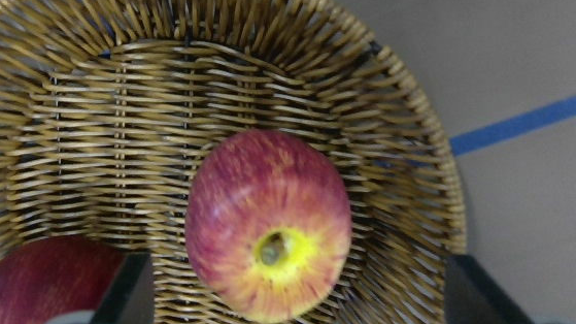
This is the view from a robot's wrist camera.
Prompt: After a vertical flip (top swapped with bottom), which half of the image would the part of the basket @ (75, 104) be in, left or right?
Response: left

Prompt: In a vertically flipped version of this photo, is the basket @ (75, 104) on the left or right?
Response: left

